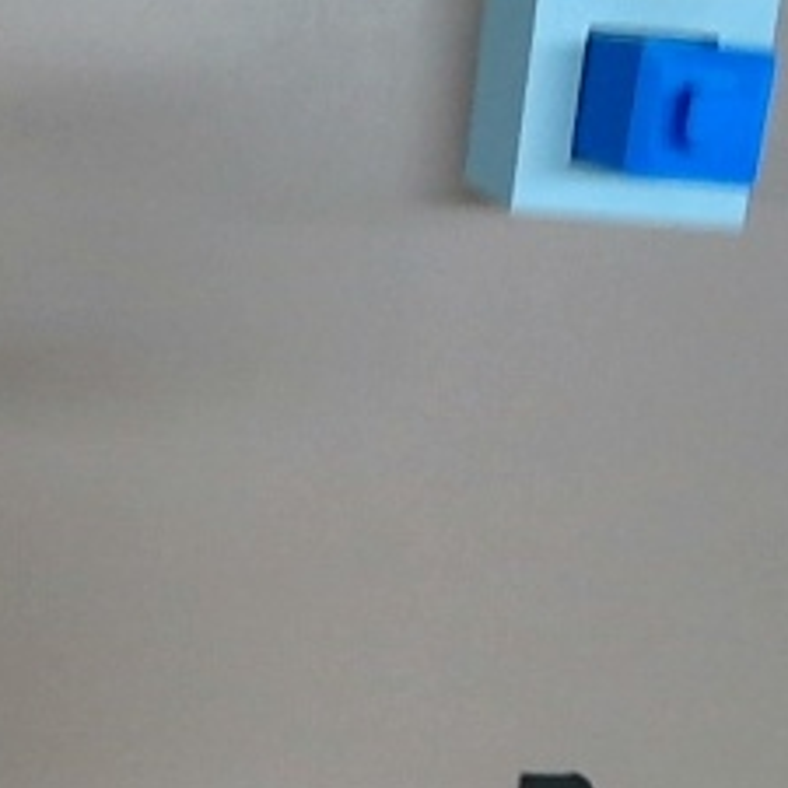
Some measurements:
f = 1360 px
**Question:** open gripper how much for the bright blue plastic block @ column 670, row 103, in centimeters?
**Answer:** 5 centimeters.

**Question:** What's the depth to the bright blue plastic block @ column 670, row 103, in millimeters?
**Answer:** 450 millimeters.

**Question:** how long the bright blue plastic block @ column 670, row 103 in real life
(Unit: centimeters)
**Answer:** 7 centimeters.

